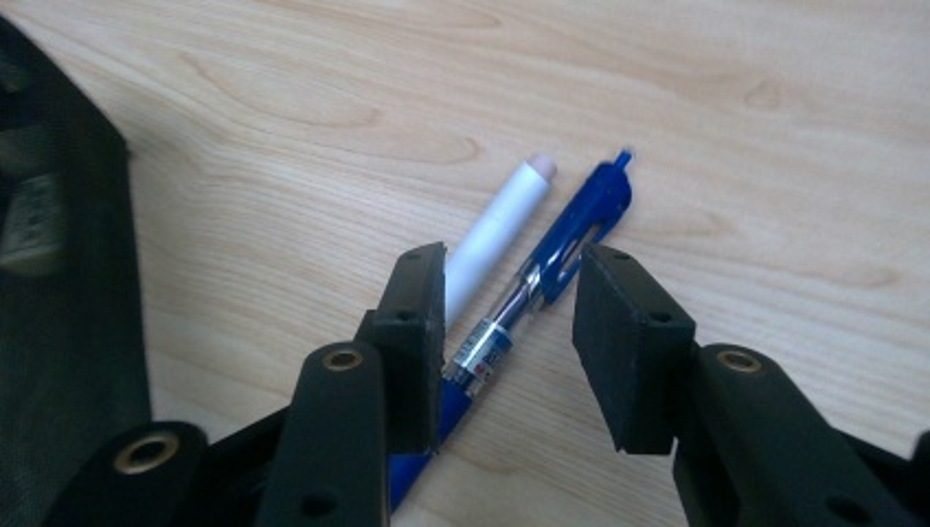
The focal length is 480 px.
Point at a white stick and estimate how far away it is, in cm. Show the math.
Position in the image: (496, 225)
Edge pixels: (474, 225), (505, 248)
Apparent span = sqrt((505 - 474)**2 + (248 - 225)**2) = 39 px
Physical span ~ 1.2 cm
Depth = focal length * physical span / apparent span = 480 * 1.2 / 39 = 14.8 cm
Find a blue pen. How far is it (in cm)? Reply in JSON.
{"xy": [549, 288], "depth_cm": 14.0}
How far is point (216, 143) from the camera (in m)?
0.182
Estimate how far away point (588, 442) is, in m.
0.130
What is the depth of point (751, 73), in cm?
17.6
